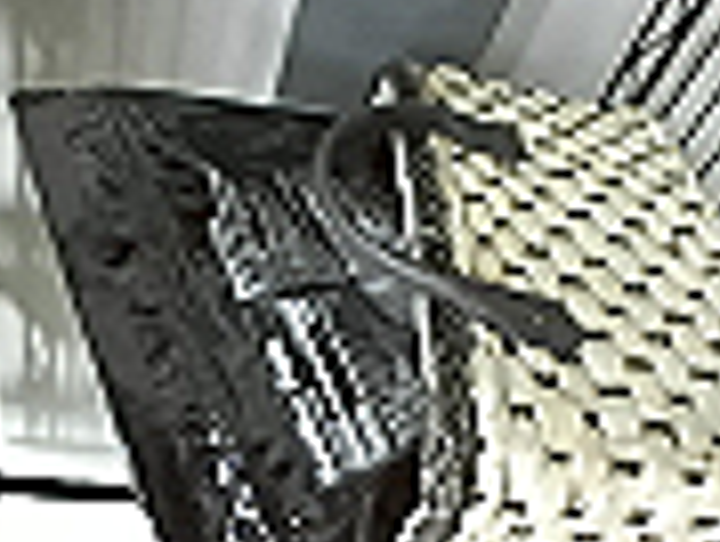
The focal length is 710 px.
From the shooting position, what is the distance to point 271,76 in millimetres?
527

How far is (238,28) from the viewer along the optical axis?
0.500 metres

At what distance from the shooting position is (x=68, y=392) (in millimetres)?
795

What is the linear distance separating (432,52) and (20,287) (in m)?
0.437

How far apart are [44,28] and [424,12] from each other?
0.247m

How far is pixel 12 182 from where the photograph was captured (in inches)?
22.82

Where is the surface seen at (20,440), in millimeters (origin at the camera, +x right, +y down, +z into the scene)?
(-395, 200, 855)

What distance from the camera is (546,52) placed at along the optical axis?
0.547 meters

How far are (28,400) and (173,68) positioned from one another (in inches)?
18.47

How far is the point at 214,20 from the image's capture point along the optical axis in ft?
1.615

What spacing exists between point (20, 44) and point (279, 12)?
0.174 metres

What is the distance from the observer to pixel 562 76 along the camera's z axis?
0.560 metres

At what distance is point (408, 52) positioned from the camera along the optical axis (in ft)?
1.665

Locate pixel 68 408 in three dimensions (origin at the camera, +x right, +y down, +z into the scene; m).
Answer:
(-0.323, 0.155, 0.814)

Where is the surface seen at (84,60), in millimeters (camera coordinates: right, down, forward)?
(-182, -140, 500)

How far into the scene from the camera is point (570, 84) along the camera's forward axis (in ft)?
1.851
